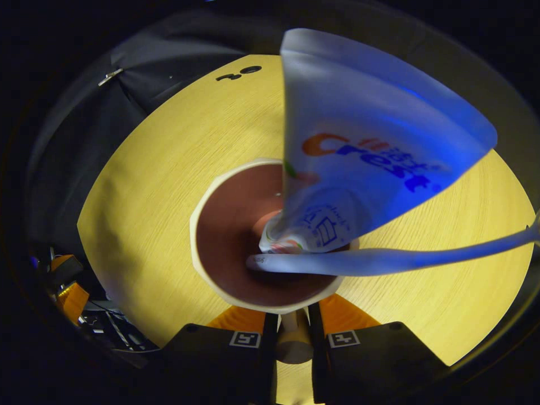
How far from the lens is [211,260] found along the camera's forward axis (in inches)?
3.14

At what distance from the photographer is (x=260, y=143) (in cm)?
22.4

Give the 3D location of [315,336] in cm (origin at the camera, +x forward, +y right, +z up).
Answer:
(6.0, 1.9, -7.0)

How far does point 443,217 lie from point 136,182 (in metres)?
0.470

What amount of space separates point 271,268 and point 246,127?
0.223 m

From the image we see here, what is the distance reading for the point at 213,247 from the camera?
0.088 metres

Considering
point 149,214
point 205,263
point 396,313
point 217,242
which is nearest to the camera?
point 205,263

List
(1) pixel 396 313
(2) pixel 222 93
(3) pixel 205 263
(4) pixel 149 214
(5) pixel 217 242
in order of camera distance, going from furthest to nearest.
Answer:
(2) pixel 222 93 > (4) pixel 149 214 > (1) pixel 396 313 > (5) pixel 217 242 > (3) pixel 205 263

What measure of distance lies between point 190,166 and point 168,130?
5.55 inches

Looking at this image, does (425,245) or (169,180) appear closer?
(425,245)

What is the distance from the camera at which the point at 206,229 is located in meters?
0.085

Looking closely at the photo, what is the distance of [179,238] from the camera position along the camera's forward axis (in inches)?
8.05

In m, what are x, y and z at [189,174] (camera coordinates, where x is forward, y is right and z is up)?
(0.232, -0.112, 0.045)

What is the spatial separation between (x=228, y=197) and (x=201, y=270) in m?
0.045

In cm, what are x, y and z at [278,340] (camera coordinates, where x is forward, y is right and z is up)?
(6.3, 0.2, -7.4)

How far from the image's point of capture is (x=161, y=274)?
19.4 cm

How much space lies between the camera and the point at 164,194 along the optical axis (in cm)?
23.2

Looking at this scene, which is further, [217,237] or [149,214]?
[149,214]

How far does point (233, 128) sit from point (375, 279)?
284 mm

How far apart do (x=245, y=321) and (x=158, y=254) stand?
0.188m

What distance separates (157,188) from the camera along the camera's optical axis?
23.9cm

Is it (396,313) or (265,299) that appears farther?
(396,313)

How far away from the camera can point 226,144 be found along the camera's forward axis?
0.236m
